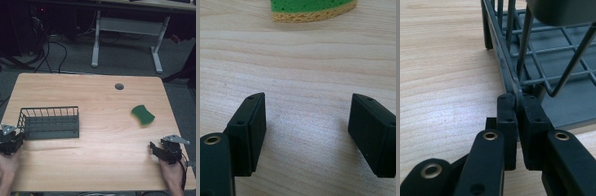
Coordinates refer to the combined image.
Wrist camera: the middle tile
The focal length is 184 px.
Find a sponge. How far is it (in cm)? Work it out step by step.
Position in the image: (312, 11)
Opposite edges: (271, 11), (347, 11)
Apparent span = 347 - 271 = 76 px
Physical span ≈ 6.7 cm
Distance from the camera = focal length × physical span / apparent span = 184 × 6.7 / 76 = 16.2 cm
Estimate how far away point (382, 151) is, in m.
0.069
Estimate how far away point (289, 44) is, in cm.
14.4
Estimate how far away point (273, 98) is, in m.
0.120
